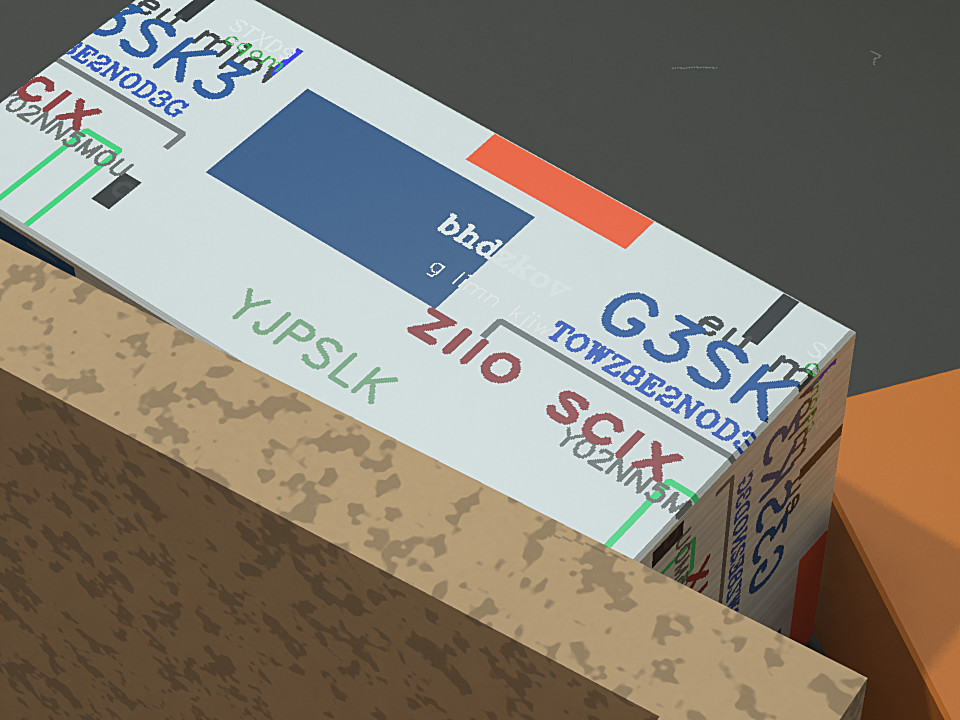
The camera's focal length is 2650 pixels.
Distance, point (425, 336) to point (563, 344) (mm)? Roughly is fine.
22
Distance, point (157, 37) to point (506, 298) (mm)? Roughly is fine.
90
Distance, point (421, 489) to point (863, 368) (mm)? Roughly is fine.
312
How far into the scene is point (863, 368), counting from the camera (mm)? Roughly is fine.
539
